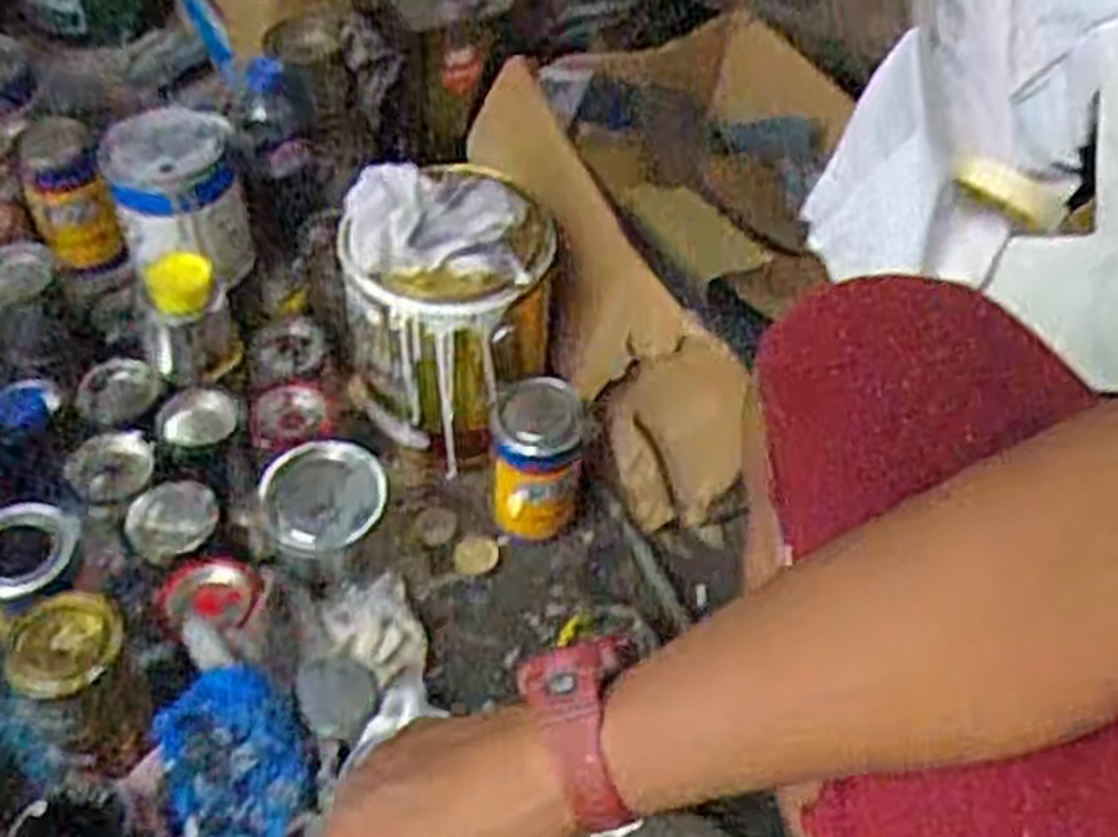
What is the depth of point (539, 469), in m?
0.834
